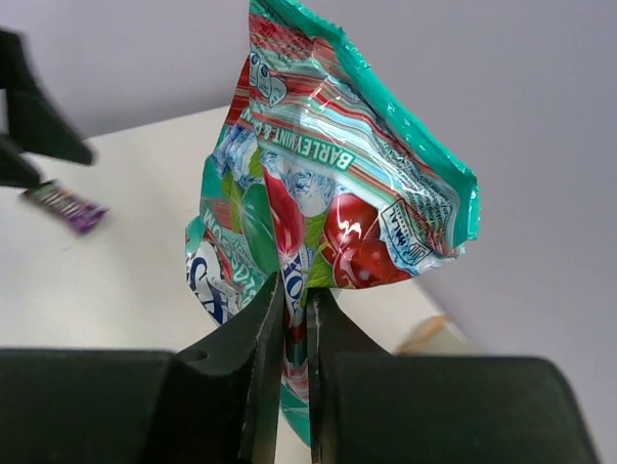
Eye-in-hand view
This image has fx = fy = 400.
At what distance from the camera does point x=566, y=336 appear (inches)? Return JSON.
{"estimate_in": 21.1}
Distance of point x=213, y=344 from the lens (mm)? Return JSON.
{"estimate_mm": 81}
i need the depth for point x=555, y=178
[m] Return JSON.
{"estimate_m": 0.476}
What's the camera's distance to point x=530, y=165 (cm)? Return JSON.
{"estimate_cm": 49.6}
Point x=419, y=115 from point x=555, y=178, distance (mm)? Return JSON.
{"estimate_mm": 223}
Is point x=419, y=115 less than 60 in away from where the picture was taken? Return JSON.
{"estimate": true}
